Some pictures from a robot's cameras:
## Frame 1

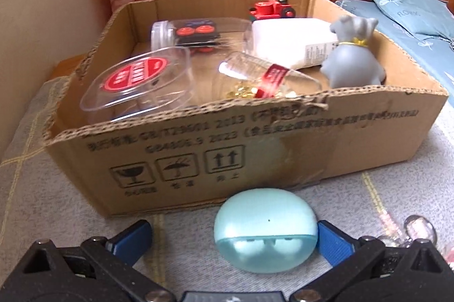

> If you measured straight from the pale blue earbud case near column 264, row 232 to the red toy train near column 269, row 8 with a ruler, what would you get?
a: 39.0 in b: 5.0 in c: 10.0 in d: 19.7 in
c: 10.0 in
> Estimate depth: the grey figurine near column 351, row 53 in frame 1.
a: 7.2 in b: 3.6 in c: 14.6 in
a: 7.2 in
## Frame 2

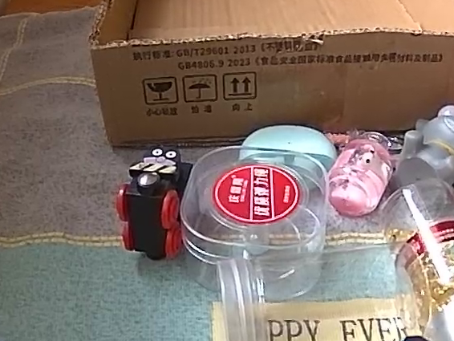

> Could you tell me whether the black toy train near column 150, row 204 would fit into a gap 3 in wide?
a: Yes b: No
a: Yes
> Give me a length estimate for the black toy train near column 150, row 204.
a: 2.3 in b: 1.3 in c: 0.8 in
a: 2.3 in
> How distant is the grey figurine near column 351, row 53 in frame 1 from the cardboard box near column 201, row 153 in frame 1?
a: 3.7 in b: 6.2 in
b: 6.2 in
